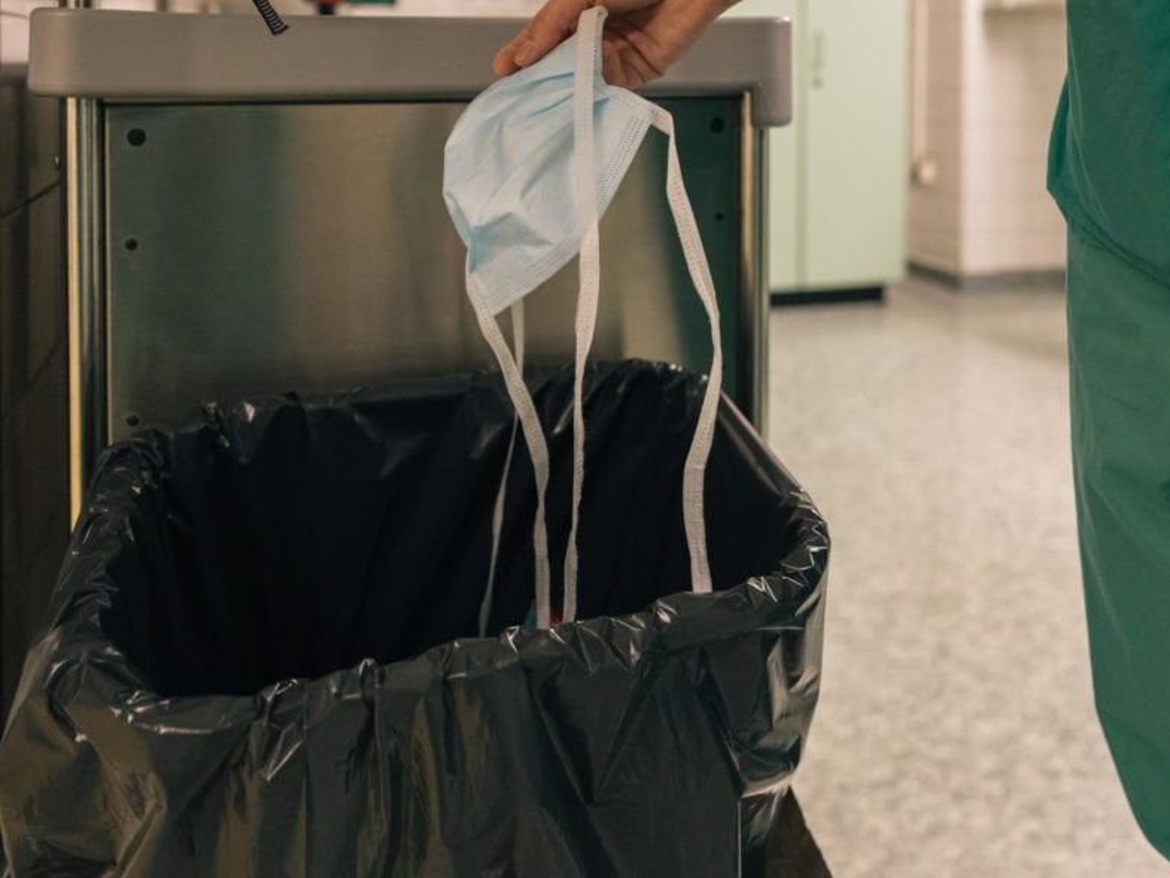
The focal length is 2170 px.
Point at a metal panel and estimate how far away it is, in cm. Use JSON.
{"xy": [376, 254], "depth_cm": 151.0}
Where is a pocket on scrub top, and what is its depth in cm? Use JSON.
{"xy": [1134, 94], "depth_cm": 117.5}
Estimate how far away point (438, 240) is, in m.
1.522
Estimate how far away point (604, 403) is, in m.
1.489
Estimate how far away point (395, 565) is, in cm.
146.7
